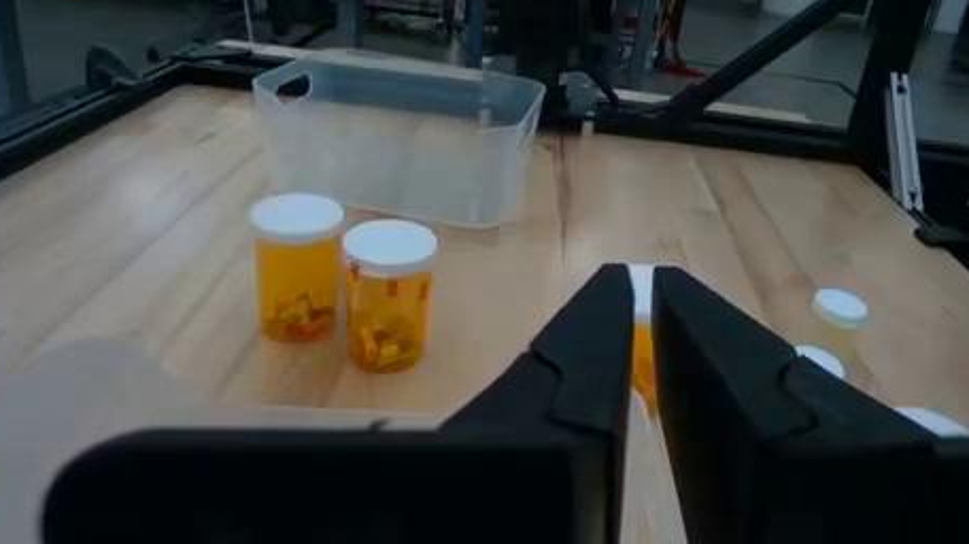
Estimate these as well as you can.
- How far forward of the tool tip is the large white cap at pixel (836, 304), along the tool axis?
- 22.1 centimeters
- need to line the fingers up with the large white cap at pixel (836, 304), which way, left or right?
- right
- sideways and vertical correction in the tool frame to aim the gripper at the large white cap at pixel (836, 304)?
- 11.8 centimeters right, then 12.6 centimeters down
